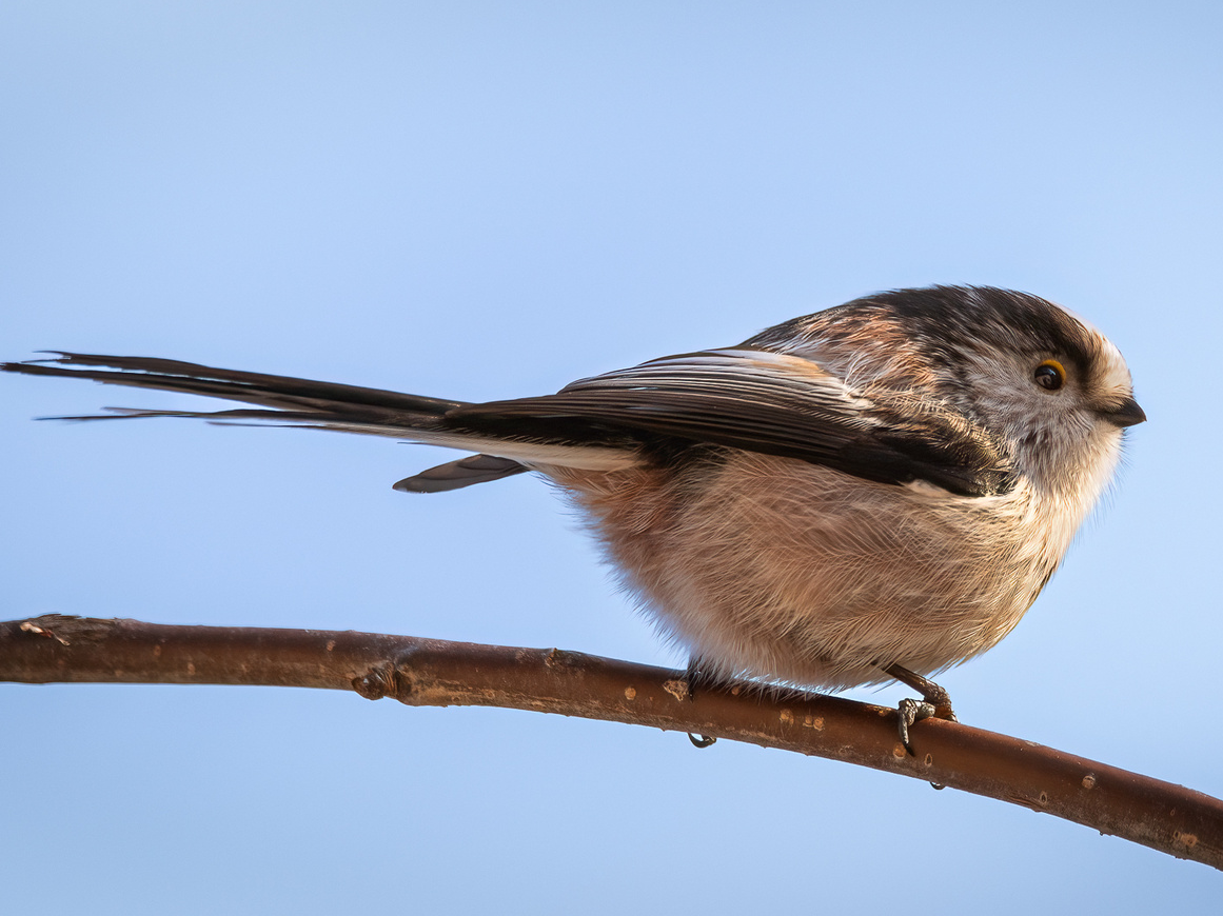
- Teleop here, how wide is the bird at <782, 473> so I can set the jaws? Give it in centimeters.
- about 5.1cm
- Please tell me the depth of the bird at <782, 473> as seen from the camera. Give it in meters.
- about 0.198m
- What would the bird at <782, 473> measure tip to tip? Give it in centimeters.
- about 13.2cm
